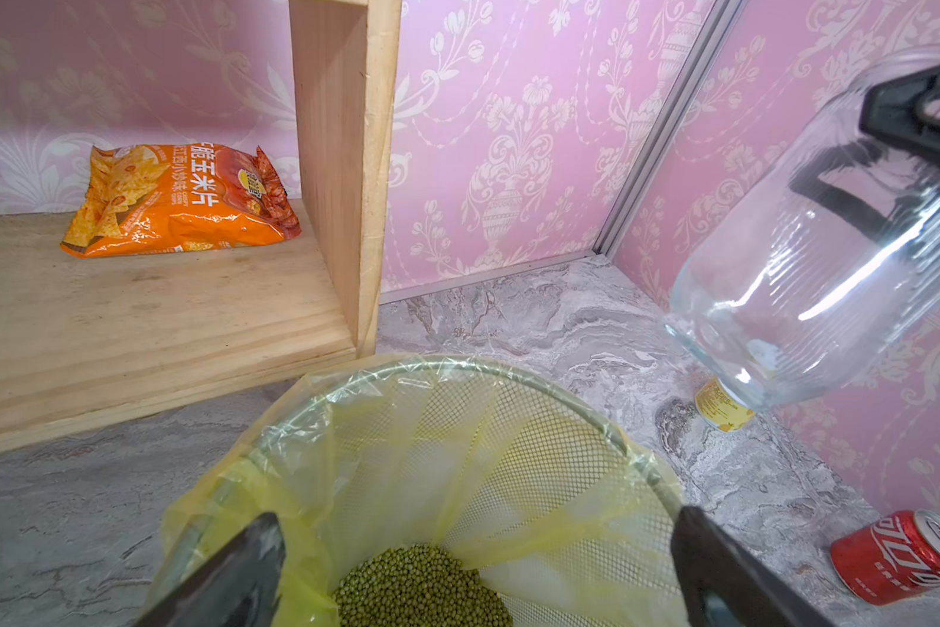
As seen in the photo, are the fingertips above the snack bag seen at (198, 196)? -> no
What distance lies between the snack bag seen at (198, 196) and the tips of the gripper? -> 32.3 centimetres
